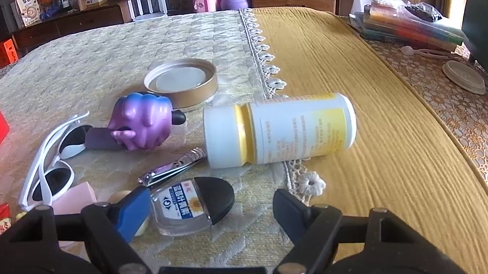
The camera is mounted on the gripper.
> Which direction, right or left as seen in the image, should the white-and-yellow bottle at (x=286, y=128) be nudged to get it closer to the purple fist toy at (x=143, y=119)?
Left.
> Which side of the white-and-yellow bottle at (x=286, y=128), left or right from the camera's view, is farther from the purple fist toy at (x=143, y=119) for a hand to reach in?
Right.
> Reading the photo left to right like a line of English text, do you come to the yellow cloth at (x=405, y=164) after or before the photo's centre?
After.
